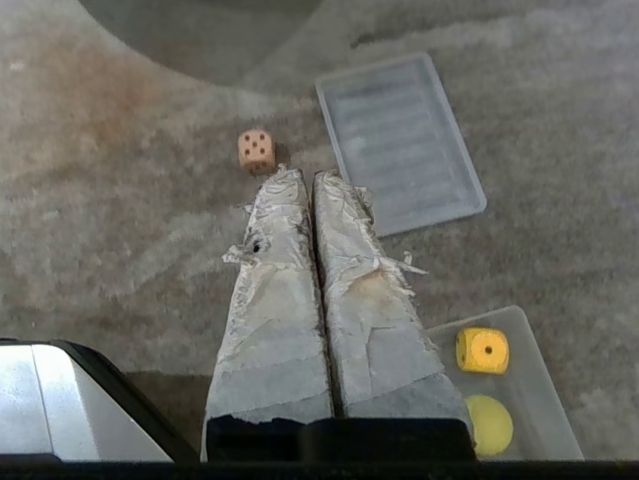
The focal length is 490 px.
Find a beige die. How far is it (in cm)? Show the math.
Location: (257, 150)
Opposite edges: (256, 129), (258, 173)
Apparent size = √((258 - 256)² + (173 - 129)²) = 44 px
Real size ≈ 6.4 cm
Depth = focal length · real size / apparent size = 490 · 6.4 / 44 = 71.3 cm
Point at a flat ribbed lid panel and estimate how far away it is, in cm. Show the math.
Location: (399, 142)
Opposite edges: (338, 164), (458, 126)
Apparent size = √((458 - 338)² + (164 - 126)²) = 126 px
Real size ≈ 18.9 cm
Depth = focal length · real size / apparent size = 490 · 18.9 / 126 = 73.5 cm
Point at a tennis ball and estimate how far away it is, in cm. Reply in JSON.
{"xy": [492, 425], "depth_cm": 55.1}
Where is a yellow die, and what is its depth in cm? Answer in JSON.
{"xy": [482, 351], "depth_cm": 58.0}
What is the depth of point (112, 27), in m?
0.85
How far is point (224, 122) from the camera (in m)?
0.77
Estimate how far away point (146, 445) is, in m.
0.41
